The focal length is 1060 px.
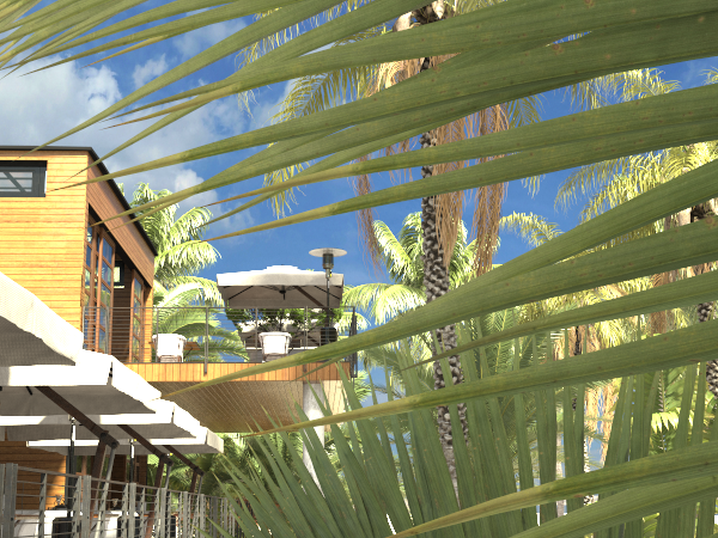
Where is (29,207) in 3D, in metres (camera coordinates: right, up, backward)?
(-5.72, 1.07, -18.71)

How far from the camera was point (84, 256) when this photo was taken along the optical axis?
61.2 ft

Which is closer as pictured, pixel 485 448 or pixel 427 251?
pixel 485 448

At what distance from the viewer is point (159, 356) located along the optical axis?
66.8 feet

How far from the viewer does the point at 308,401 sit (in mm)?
18817

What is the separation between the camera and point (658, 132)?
0.26m

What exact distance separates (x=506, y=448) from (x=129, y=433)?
11.6 meters

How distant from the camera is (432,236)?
1566 cm

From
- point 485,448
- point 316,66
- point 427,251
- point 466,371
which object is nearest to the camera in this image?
point 316,66

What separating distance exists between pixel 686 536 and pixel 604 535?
4.4 inches

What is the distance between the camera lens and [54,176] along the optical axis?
18.9 metres

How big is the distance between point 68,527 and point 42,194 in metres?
10.0

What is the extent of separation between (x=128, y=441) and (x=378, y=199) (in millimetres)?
13970

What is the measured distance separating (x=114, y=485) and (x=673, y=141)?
2599cm

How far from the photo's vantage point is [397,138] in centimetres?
37

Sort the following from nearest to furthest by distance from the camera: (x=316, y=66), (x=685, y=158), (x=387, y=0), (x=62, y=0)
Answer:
(x=316, y=66)
(x=387, y=0)
(x=62, y=0)
(x=685, y=158)

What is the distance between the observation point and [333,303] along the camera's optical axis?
22466 millimetres

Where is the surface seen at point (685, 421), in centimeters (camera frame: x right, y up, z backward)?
(29, -13, -92)

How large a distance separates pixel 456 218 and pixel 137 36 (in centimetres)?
1451

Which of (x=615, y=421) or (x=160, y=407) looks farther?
(x=160, y=407)

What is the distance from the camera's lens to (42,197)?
61.6 ft

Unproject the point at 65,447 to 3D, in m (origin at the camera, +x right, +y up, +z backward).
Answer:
(-4.50, -2.75, -16.39)
